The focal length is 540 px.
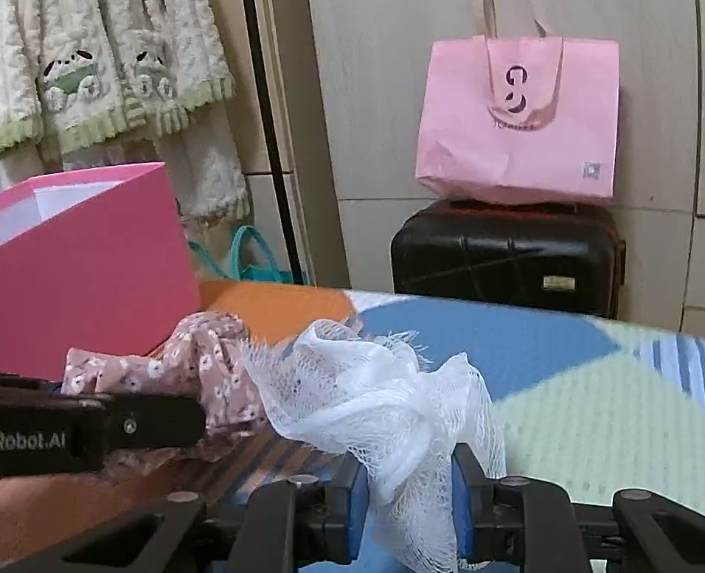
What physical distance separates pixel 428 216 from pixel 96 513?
756 mm

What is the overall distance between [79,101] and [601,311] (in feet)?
3.291

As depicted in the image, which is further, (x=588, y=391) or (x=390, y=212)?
(x=390, y=212)

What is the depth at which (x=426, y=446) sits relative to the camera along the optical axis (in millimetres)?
132

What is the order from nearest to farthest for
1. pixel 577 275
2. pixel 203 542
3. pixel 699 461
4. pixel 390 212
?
pixel 203 542, pixel 699 461, pixel 577 275, pixel 390 212

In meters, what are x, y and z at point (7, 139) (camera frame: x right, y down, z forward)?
(-0.636, -0.282, 0.841)

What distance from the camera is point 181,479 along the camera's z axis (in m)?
0.232

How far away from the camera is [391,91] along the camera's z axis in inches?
39.03

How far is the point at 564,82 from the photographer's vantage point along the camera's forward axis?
29.98 inches

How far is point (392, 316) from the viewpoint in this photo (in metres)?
0.341

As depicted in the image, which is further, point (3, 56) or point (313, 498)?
point (3, 56)

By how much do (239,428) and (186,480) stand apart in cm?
6.2

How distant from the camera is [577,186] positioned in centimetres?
75.9

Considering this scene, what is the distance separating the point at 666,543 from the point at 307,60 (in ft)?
4.374

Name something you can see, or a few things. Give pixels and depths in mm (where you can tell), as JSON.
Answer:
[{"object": "pink tote bag", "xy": [521, 120], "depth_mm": 797}, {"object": "white mesh cloth", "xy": [385, 400]}, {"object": "knitted cardigan", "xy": [97, 24], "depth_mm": 933}]

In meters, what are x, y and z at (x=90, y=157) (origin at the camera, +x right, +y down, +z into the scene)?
(-0.611, -0.308, 1.156)

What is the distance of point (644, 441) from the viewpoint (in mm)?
210

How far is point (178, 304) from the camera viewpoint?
0.365 m
